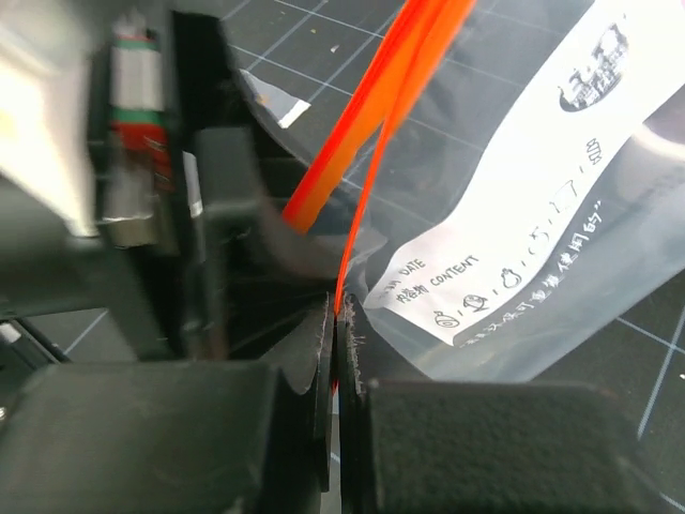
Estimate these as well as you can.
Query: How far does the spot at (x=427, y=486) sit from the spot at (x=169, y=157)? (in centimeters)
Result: 10.0
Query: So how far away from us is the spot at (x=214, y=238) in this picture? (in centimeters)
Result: 9.8
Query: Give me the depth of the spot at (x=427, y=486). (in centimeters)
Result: 2.9
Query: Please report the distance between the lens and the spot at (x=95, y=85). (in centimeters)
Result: 9.2
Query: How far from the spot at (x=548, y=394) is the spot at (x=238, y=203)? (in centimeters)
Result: 7.6
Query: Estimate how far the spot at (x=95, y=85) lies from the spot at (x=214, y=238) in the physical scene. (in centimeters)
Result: 4.2
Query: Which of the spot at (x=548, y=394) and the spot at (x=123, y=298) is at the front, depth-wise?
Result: spot at (x=548, y=394)
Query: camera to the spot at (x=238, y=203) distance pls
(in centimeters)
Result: 9.4
